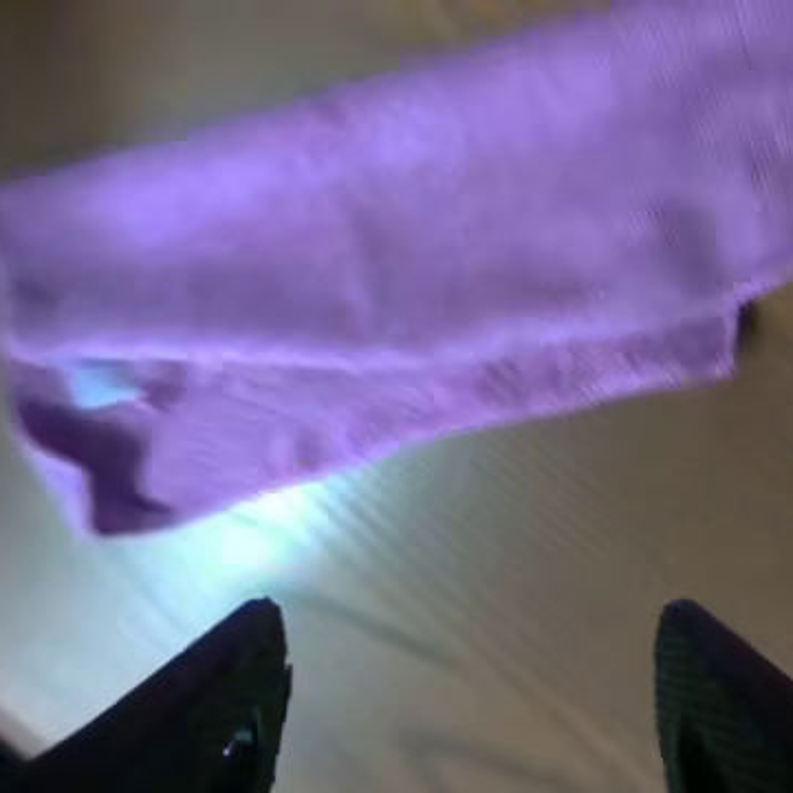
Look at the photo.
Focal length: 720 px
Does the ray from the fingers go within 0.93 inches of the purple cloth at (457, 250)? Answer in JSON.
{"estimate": true}

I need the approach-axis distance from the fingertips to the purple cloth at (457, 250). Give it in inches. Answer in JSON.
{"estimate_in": 6.9}

